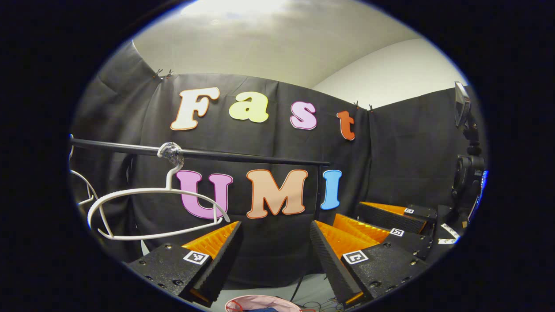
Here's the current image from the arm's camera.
pixel (208, 103) depth estimate:
71.5 centimeters
pixel (214, 200) depth value:
61.0 centimeters
foreground pick, pixel (346, 122) vs pixel (286, 116):
pixel (286, 116)
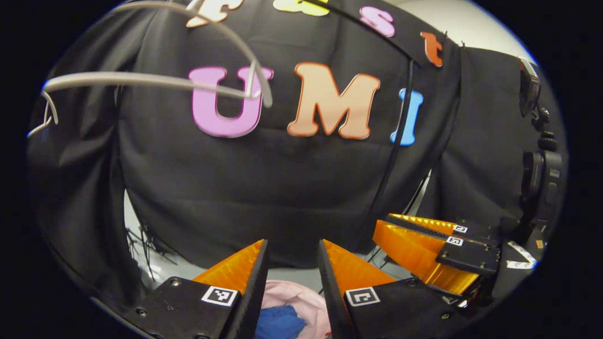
the black pole near (402, 125) depth estimate:
41.6 centimeters
pixel (448, 182) depth value:
67.7 centimeters
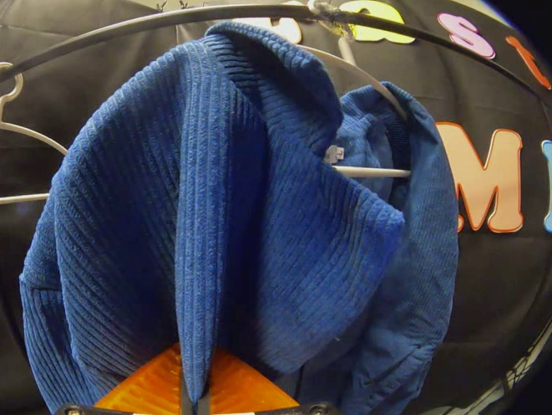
the blue corduroy jacket near (237, 217) depth estimate:
9.6 centimeters
pixel (85, 33) depth value:
14.6 centimeters
